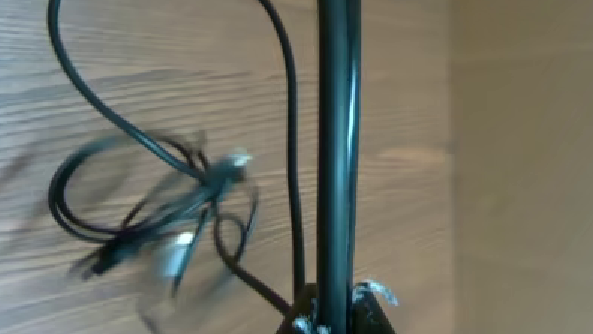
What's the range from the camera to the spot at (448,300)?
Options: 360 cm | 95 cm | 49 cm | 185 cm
95 cm
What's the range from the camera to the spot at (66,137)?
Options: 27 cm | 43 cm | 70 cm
43 cm
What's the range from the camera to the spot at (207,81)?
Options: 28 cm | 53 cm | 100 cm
53 cm
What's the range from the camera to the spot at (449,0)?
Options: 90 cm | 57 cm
90 cm
